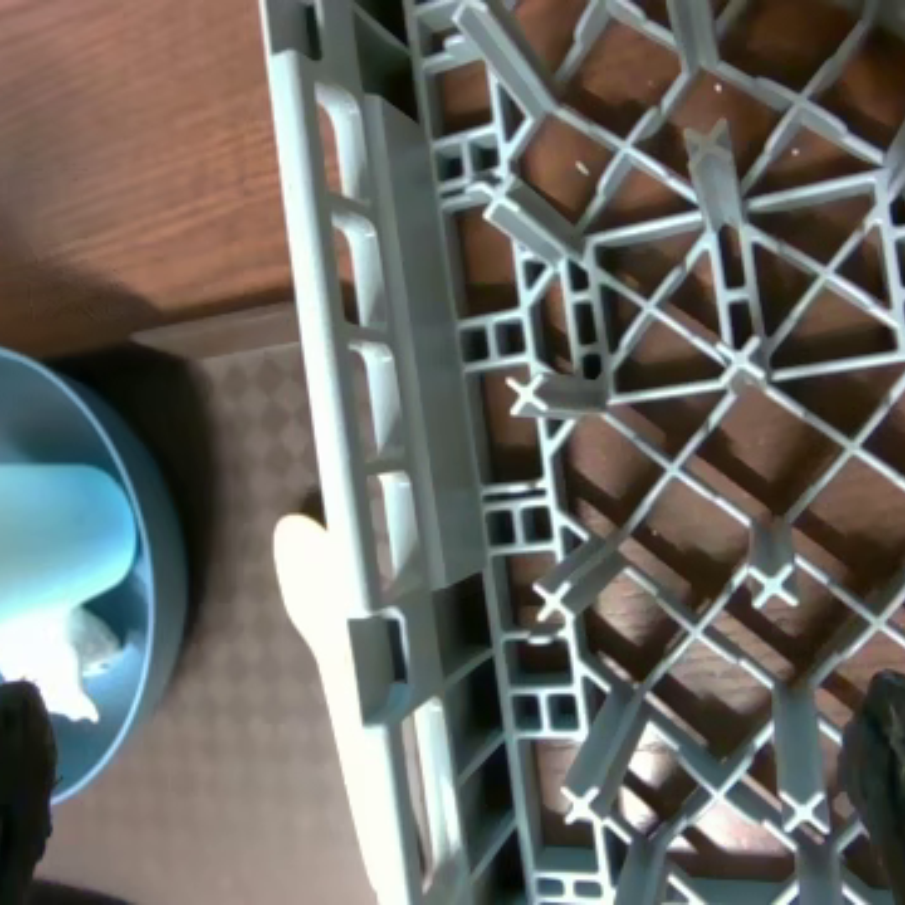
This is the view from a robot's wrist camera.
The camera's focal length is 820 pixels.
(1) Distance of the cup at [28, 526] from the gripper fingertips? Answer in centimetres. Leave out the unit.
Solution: 25.7
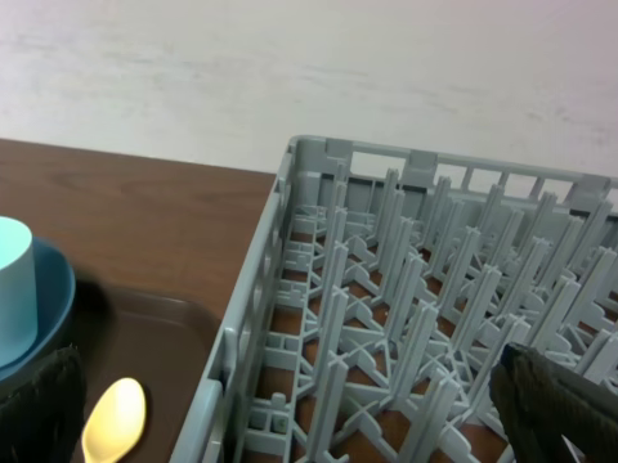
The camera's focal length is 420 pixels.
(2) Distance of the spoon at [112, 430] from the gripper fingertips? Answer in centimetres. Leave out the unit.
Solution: 19.6
